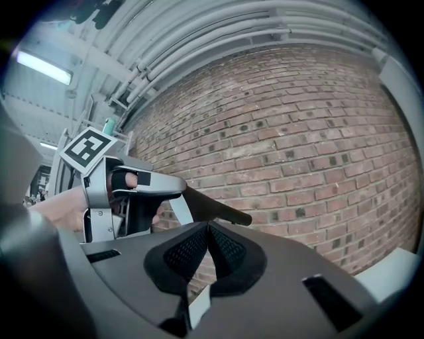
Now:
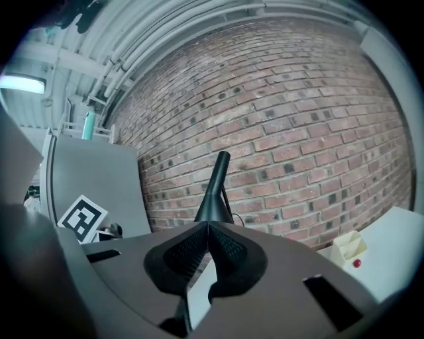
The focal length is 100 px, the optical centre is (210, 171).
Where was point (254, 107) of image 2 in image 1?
[275, 145]
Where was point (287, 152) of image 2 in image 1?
[301, 197]
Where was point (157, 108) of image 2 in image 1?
[177, 127]
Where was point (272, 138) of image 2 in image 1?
[289, 181]
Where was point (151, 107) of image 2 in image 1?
[171, 124]
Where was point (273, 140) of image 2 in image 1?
[290, 183]
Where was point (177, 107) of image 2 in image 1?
[197, 130]
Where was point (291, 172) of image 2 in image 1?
[301, 216]
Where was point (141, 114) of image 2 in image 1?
[160, 128]
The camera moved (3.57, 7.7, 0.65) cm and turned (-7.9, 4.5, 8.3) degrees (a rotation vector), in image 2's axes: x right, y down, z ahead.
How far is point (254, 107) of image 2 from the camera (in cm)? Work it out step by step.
Match in image 1: (275, 145)
Lens distortion: too large to triangulate
Estimated depth ≈ 36.9 cm
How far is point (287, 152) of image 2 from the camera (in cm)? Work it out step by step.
Match in image 1: (301, 197)
Lens distortion: too large to triangulate
Estimated depth ≈ 32.5 cm
